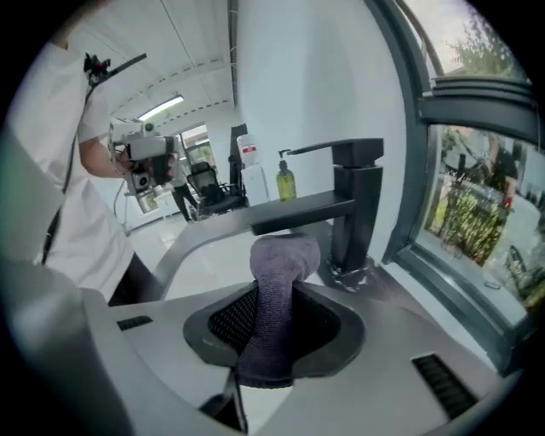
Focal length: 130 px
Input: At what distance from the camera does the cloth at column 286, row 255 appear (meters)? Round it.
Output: 0.11 m.
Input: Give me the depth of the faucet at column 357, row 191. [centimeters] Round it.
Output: 11 cm.
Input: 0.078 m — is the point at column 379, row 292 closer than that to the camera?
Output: No.
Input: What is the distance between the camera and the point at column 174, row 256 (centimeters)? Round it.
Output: 32 cm.
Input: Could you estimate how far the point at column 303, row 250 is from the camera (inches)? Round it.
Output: 5 in.
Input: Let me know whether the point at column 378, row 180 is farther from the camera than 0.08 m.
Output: Yes.
